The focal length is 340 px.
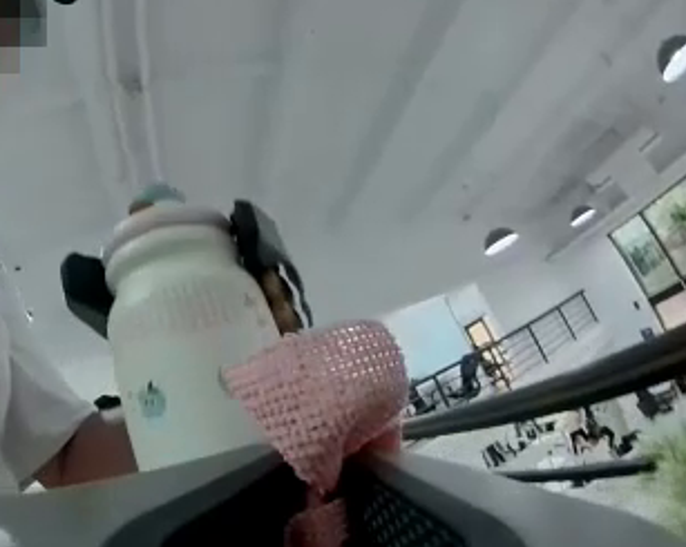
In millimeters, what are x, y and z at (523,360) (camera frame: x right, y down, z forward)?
(3402, 1622, 5839)

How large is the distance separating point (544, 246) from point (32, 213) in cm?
811.9

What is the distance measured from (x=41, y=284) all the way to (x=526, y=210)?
776.2 centimetres

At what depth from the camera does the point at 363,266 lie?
5.499 m

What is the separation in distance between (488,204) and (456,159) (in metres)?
1.596

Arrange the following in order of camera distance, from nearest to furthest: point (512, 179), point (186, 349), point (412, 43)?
point (186, 349)
point (412, 43)
point (512, 179)

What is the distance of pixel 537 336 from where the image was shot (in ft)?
19.817

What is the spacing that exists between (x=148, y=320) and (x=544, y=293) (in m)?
7.470

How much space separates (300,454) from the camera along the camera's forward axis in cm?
8.6

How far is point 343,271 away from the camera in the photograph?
5373 mm

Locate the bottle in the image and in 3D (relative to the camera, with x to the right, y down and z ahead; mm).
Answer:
[184,349], at (-58, 28, 114)

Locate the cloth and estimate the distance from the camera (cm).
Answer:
(316, 402), 9.1 cm

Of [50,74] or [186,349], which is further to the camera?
[50,74]

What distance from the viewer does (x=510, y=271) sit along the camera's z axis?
6580 mm

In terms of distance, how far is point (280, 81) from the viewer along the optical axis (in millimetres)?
2638

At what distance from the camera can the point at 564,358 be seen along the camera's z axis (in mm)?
5857

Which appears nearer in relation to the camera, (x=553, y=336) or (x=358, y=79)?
(x=358, y=79)

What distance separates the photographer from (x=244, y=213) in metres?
0.158

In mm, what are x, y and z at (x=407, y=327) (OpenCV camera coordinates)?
(1227, 1010, 6283)
